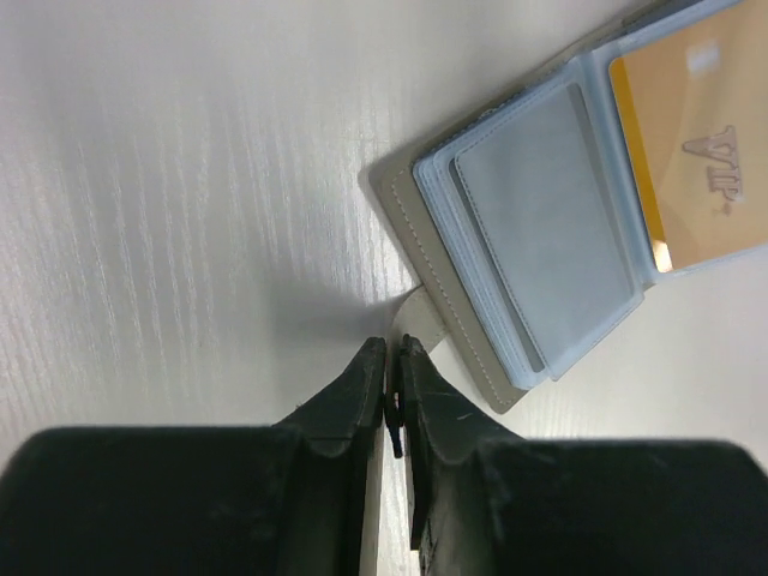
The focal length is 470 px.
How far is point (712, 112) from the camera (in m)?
0.158
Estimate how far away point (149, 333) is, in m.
0.128
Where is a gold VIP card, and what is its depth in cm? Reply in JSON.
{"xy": [689, 90], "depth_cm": 15.5}
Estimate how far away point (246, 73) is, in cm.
12.1
